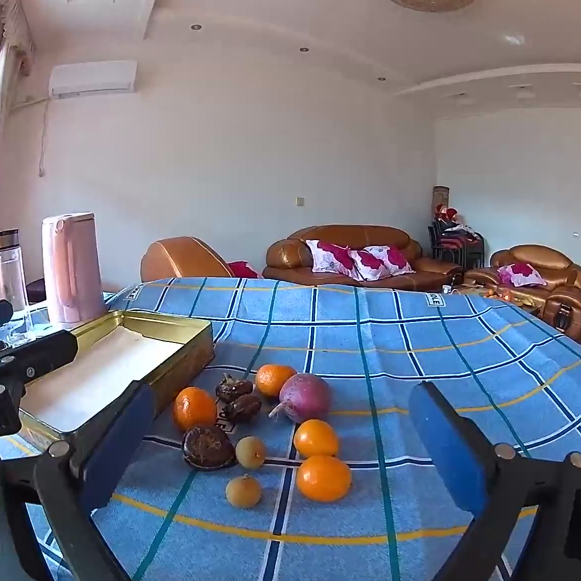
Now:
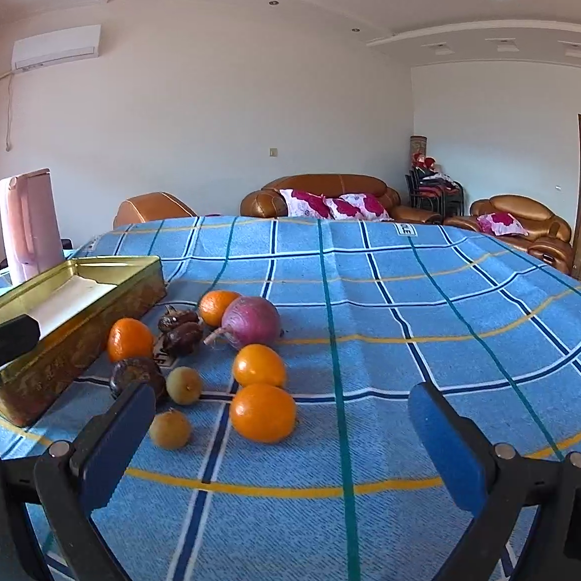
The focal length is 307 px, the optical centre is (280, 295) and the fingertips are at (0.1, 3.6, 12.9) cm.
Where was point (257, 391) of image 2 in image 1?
[321, 461]
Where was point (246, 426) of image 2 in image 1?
[309, 488]
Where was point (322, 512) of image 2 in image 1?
[372, 555]
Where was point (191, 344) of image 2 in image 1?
[252, 414]
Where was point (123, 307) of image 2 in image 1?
[180, 370]
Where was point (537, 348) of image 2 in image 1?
[547, 416]
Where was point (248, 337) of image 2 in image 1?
[306, 412]
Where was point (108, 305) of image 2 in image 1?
[169, 370]
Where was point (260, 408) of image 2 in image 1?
[321, 475]
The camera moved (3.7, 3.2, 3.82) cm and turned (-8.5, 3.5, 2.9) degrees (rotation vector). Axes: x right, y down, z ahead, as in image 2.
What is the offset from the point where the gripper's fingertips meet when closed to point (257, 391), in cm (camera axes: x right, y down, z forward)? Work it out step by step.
In image 1: (321, 461)
Lens distortion: too large to triangulate
Depth by eye ≈ 17.7 cm
Right of the camera ≈ -1.4 cm
Down from the camera ≈ 5.7 cm
Offset = (right, down, depth) - fingertips = (-1.4, 5.7, 17.7) - (0.1, 3.6, 12.9) = (-1.5, 2.1, 4.8) cm
Would closing now pinch that exact spot? no
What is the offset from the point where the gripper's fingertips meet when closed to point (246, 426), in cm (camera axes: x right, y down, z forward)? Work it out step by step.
In image 1: (309, 488)
Lens distortion: too large to triangulate
Depth by eye ≈ 16.8 cm
Right of the camera ≈ -2.0 cm
Down from the camera ≈ 7.7 cm
Offset = (right, down, depth) - fingertips = (-2.0, 7.7, 16.8) - (0.1, 3.6, 12.9) = (-2.1, 4.1, 3.9) cm
Would closing now pinch that exact spot? no
